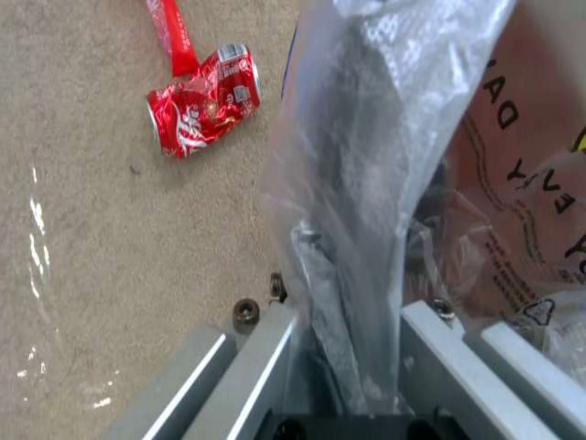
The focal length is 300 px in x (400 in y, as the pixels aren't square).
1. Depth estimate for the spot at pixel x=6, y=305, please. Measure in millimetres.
301 millimetres
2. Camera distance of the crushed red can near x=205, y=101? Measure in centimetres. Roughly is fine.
35 centimetres
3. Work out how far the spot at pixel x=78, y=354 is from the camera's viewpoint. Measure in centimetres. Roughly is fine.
32 centimetres
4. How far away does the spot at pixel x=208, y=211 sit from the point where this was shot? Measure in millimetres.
369 millimetres
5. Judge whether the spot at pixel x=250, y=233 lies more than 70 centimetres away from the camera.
no
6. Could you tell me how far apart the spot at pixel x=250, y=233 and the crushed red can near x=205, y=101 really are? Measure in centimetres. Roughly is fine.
13 centimetres
